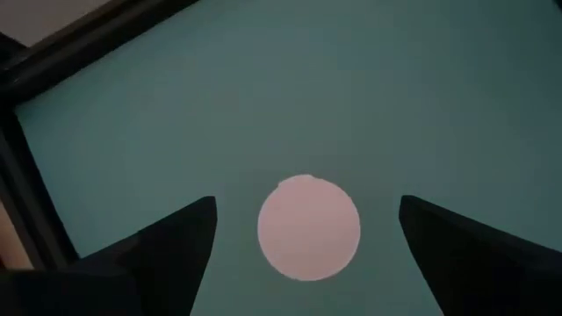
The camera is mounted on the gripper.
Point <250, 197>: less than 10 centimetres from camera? No.
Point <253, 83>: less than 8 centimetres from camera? No.
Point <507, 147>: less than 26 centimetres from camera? Yes.
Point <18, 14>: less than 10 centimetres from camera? No.
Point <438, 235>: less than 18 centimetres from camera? Yes.
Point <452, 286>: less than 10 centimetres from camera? Yes.
